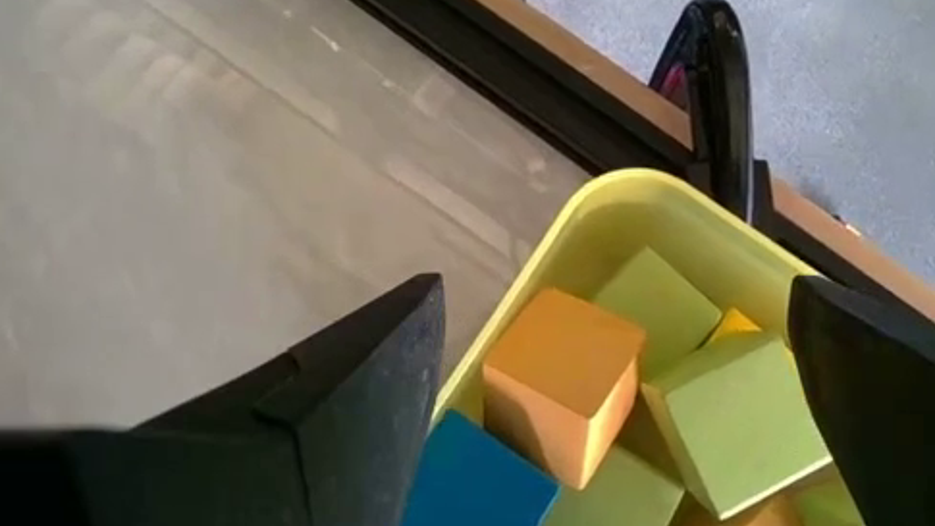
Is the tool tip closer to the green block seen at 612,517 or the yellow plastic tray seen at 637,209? the yellow plastic tray
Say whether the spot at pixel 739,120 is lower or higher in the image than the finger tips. higher
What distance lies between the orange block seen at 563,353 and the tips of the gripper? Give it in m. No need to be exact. about 0.04 metres
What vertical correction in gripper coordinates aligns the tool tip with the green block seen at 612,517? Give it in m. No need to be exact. down: 0.07 metres
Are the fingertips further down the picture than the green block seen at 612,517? no
